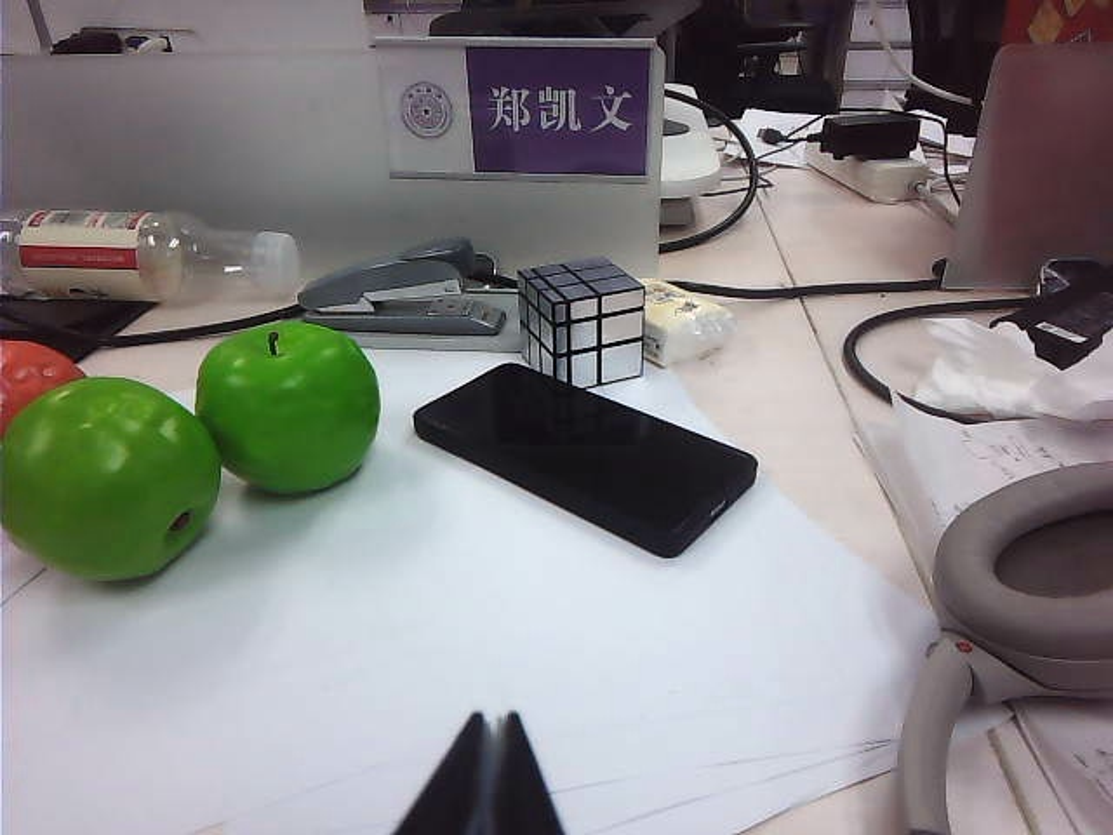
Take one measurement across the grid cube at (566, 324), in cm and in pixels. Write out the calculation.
Real size: about 7.2 cm
Opposite edges: (522, 329), (642, 317)
Size in pixels = sqrt((642 - 522)^2 + (329 - 317)^2) = 121 px
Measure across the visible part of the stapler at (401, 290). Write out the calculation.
Real size: about 5.2 cm
Opposite edges: (401, 253), (401, 333)
Size in pixels = 333 - 253 = 80 px
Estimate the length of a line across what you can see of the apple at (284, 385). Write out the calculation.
Real size: about 7.8 cm
Opposite edges: (273, 323), (304, 491)
Size in pixels = sqrt((304 - 273)^2 + (491 - 323)^2) = 171 px
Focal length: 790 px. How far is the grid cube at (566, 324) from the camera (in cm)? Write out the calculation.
Distance from the camera = focal length * real size / size in pixels = 790 * 7.2 / 121 = 47.0 cm
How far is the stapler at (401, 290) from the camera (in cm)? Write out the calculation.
Distance from the camera = focal length * real size / size in pixels = 790 * 5.2 / 80 = 51.4 cm
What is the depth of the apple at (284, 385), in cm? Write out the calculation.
Distance from the camera = focal length * real size / size in pixels = 790 * 7.8 / 171 = 36.0 cm
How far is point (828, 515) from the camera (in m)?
0.357
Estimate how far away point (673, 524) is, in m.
0.335
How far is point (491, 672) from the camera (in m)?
0.284
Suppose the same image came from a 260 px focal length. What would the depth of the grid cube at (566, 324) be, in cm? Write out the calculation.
Distance from the camera = focal length * real size / size in pixels = 260 * 7.2 / 121 = 15.5 cm
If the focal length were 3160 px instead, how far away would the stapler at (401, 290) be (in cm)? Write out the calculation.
Distance from the camera = focal length * real size / size in pixels = 3160 * 5.2 / 80 = 205.4 cm
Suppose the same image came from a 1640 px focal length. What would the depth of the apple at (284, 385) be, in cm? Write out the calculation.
Distance from the camera = focal length * real size / size in pixels = 1640 * 7.8 / 171 = 74.8 cm
